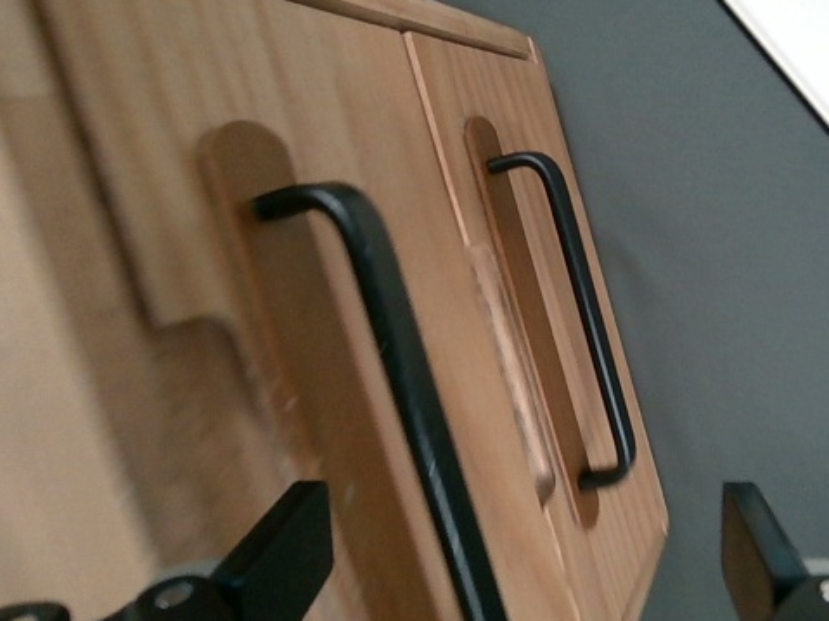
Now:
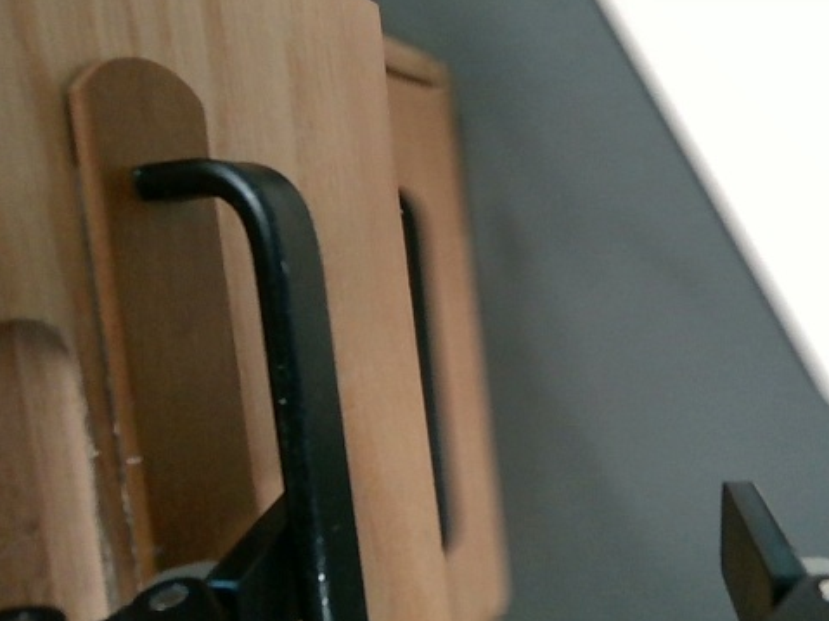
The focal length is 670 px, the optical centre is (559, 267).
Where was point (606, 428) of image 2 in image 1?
[743, 348]
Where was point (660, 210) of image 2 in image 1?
[763, 135]
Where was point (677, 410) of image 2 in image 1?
[809, 320]
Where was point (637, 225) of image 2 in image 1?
[743, 154]
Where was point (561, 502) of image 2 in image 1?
[711, 424]
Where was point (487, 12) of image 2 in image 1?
out of view
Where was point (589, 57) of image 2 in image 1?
[671, 4]
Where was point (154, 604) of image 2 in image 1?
on the gripper
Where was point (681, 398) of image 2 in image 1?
[811, 308]
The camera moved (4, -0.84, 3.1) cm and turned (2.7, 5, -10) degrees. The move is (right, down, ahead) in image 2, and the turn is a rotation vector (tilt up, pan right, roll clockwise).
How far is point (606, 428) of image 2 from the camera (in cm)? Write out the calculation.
Match in image 1: (743, 348)
Lens distortion: small
With the camera's turn undone = (743, 348) rotated by (-2.7, -5, 10) degrees = (664, 404)
Parallax in x = 664 - 606 = 58 px
Pixels from centre = 664 - 559 = 105 px
Depth = (focal length × move right - pixels from centre × move ahead) / parallax = (670 × 4 - 105 × 3.1) / 58 = (2680 - 325.5) / 58 = 2354.5 / 58 = 40.6 cm
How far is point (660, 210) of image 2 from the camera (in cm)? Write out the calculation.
Match in image 1: (763, 135)
Lens distortion: small
With the camera's turn undone = (763, 135) rotated by (-2.7, -5, 10) degrees = (716, 201)
Parallax in x = 716 - 660 = 56 px
Pixels from centre = 716 - 559 = 157 px
Depth = (focal length × move right - pixels from centre × move ahead) / parallax = (670 × 4 - 157 × 3.1) / 56 = (2680 - 486.7) / 56 = 2193.3 / 56 = 39.2 cm
